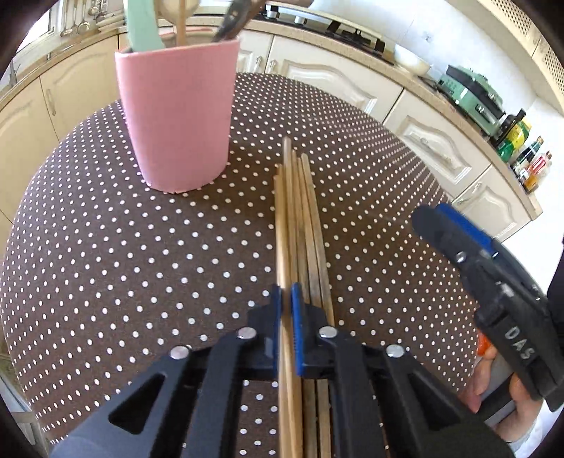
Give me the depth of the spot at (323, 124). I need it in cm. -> Approximately 25.0 cm.
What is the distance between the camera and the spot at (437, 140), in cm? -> That's 50.3 cm.
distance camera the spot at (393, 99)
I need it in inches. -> Close to 18.7 in.
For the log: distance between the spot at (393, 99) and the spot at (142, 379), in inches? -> Close to 28.0 in.
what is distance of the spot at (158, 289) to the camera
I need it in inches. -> It's about 4.5 in away.
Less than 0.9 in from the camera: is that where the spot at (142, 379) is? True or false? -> false
